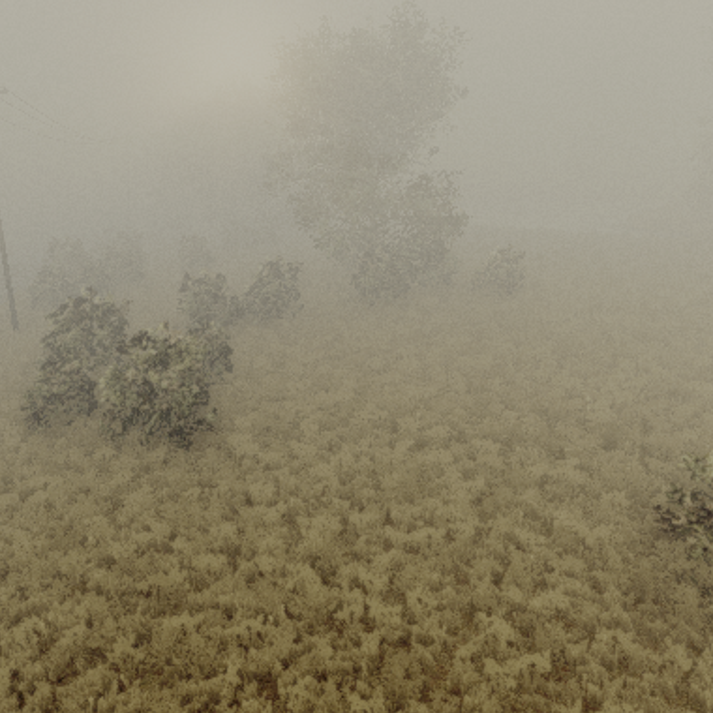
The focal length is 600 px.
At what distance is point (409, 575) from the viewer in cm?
1079

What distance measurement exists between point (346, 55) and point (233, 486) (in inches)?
1007

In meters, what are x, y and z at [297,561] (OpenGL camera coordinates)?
(-1.19, -3.82, -11.56)

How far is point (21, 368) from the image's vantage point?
22.8m

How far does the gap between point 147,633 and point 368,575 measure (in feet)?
12.3

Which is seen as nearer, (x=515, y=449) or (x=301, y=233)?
(x=515, y=449)

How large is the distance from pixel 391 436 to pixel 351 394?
2683 millimetres

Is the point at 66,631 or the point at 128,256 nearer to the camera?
the point at 66,631

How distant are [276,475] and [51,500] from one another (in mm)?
5313

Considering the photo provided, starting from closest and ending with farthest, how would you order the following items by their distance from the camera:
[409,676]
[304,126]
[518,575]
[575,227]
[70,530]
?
[409,676] → [518,575] → [70,530] → [304,126] → [575,227]

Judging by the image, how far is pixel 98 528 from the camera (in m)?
11.9

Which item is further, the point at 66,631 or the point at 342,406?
the point at 342,406

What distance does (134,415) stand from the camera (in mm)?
17326

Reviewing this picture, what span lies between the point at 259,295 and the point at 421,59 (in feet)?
43.8

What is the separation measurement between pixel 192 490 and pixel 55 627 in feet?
12.9

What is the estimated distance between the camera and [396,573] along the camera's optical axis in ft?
35.7

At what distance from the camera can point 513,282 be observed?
30337mm

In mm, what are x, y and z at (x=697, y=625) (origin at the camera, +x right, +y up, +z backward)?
(4867, -3881, -9942)

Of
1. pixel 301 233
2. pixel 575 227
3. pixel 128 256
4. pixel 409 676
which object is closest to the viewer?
pixel 409 676

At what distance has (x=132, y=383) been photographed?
1561 centimetres

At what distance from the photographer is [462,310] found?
27307 mm
